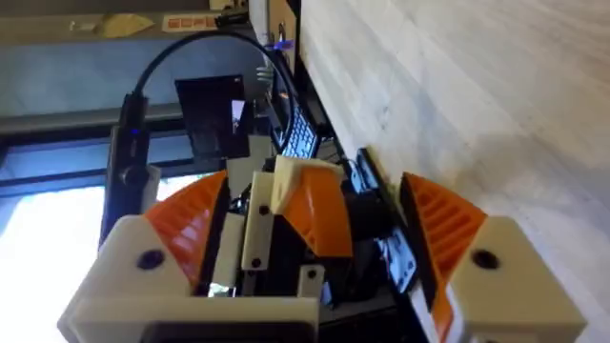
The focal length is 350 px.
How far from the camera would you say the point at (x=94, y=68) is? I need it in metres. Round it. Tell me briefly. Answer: I'd estimate 3.2 m.
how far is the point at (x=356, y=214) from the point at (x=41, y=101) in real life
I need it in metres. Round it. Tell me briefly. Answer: Around 4.0 m.
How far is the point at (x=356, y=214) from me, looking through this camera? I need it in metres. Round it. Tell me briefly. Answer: I'd say 0.4 m.
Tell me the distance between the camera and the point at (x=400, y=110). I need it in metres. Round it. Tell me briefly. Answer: Looks like 0.4 m.
